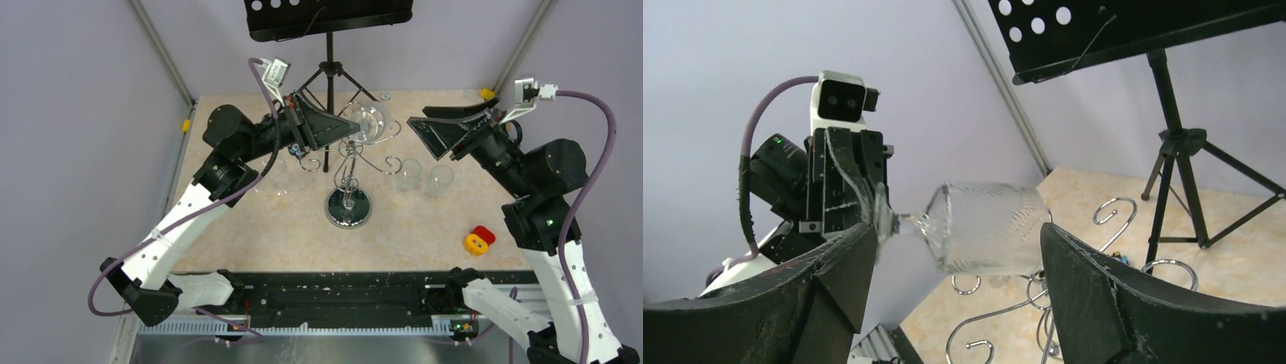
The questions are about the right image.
how far away is the spot at pixel (984, 188) from the camera in this shot
Roughly is fine. Reply in plain English.
=> The spot at pixel (984, 188) sits 0.23 meters from the camera.
how far away is the spot at pixel (809, 96) from the camera in this shot
Roughly is fine. Reply in plain English.
=> The spot at pixel (809, 96) sits 0.75 meters from the camera.
how far away is the spot at pixel (1087, 256) from the camera in this shot
Roughly is fine. Reply in plain English.
=> The spot at pixel (1087, 256) sits 0.10 meters from the camera.
how far away is the spot at pixel (1090, 254) from the camera in this shot
Roughly is fine. Reply in plain English.
=> The spot at pixel (1090, 254) sits 0.10 meters from the camera.
how far away is the spot at pixel (715, 82) from the camera in this shot
Roughly is fine. Reply in plain English.
=> The spot at pixel (715, 82) sits 0.66 meters from the camera.
how far away is the spot at pixel (831, 23) from the camera in this shot
Roughly is fine. Reply in plain English.
=> The spot at pixel (831, 23) sits 0.75 meters from the camera.
